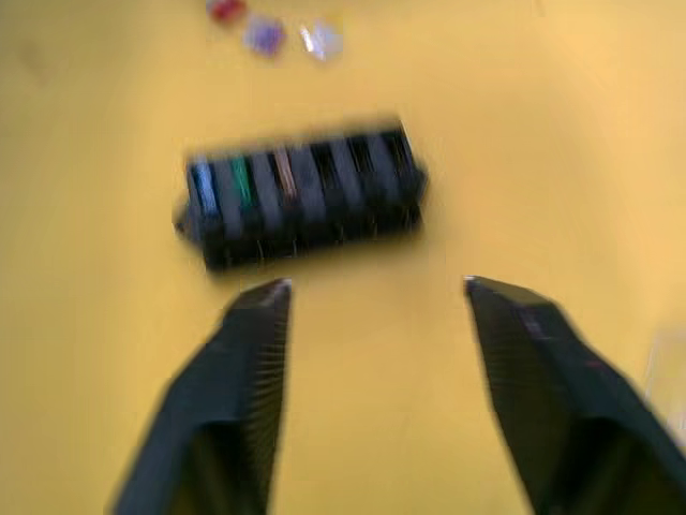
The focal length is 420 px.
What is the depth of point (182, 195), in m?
0.18
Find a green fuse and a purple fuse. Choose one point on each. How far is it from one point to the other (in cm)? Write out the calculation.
Green fuse: at (239, 168), depth ≈ 16.8 cm
Purple fuse: at (265, 34), depth ≈ 21.9 cm
Gap across the image ≈ 8.2 cm
Depth gap = 21.9 - 16.8 = 5.1 cm
Total distance = √(gap across the image² + depth gap²) = √(8.2² + 5.1²) = 9.7 cm
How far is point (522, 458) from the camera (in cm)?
7.4
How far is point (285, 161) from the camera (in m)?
0.17
